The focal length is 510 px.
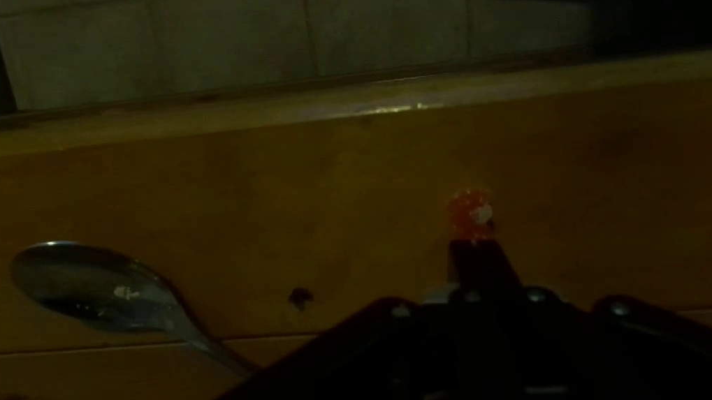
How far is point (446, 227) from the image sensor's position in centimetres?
17.3

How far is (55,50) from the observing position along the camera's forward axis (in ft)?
3.27

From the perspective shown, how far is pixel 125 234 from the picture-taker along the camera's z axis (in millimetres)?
189

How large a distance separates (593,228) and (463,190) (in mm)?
45

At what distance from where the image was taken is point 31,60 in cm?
100.9

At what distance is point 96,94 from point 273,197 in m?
0.98

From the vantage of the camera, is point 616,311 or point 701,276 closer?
point 616,311

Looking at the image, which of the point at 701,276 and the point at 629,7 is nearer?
the point at 701,276

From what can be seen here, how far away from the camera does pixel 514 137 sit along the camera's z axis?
16.0cm

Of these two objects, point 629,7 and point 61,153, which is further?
point 629,7

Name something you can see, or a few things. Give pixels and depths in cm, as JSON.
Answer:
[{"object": "metal spoon", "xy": [95, 288], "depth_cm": 18.4}]

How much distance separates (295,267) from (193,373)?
6.7 cm

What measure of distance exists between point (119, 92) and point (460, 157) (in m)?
0.99

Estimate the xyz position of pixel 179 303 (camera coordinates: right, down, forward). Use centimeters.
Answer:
(-6.6, 3.9, 19.5)

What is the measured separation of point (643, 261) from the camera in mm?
168

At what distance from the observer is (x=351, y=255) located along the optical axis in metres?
0.18

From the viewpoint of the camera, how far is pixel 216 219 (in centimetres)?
18.3

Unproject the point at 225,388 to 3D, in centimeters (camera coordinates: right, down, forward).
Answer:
(-5.3, 7.6, 21.0)
